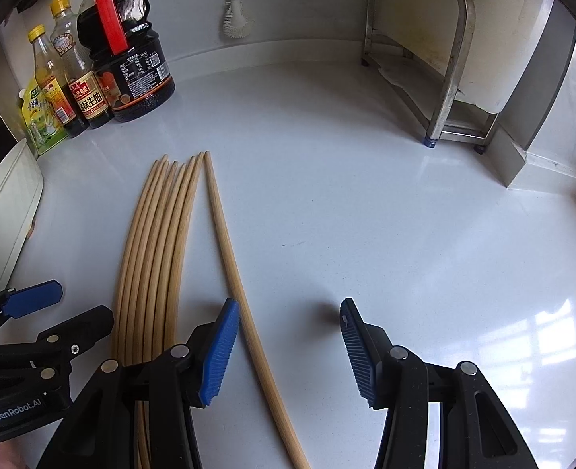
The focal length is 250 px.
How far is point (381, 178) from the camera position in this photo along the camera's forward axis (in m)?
0.172

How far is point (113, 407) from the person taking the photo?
43mm

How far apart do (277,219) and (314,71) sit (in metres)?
0.252

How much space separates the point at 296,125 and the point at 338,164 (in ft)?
0.209

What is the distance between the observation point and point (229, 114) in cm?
23.1

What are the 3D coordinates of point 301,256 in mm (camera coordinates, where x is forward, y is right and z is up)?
(144, 8, -13)

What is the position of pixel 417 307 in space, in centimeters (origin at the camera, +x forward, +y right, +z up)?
(12.2, 7.5, -4.1)

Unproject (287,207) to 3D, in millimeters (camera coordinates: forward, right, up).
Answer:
(162, -1, 18)

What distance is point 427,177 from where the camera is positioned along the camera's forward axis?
0.172 m

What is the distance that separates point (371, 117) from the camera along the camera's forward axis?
21.6cm

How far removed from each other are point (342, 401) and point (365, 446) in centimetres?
3.1

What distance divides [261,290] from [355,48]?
36.8 cm

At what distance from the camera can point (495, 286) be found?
0.122 meters

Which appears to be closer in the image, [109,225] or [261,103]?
[109,225]

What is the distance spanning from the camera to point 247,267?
14.1cm

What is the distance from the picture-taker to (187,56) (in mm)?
281

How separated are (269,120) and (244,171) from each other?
0.073 m

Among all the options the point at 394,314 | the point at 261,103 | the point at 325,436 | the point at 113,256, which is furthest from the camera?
the point at 261,103

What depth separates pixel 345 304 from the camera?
4.37 inches

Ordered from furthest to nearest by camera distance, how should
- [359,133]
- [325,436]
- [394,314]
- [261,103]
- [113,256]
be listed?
[261,103]
[359,133]
[113,256]
[394,314]
[325,436]

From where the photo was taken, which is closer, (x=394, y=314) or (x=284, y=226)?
(x=394, y=314)

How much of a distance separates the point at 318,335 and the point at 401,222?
0.301ft
